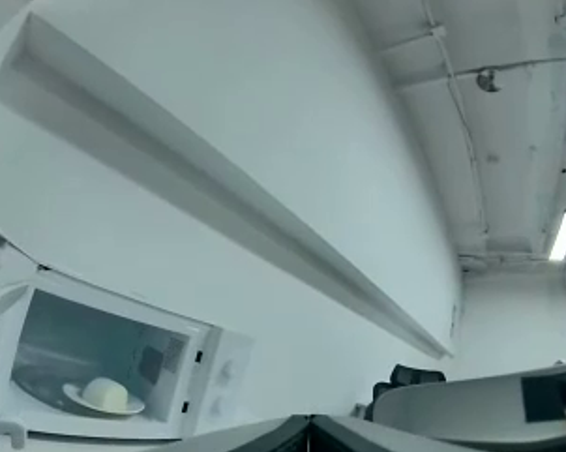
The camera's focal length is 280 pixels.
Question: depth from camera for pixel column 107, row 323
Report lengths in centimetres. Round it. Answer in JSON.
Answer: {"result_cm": 61}

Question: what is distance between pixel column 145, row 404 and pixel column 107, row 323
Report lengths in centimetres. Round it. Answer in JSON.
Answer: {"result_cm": 23}

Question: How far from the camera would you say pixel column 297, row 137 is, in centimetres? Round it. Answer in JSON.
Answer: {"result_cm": 110}

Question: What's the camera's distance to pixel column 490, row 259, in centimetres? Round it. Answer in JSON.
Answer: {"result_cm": 378}

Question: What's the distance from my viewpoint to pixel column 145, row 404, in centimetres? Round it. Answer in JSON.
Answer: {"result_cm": 48}

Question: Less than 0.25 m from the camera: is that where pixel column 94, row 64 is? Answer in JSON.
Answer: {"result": false}

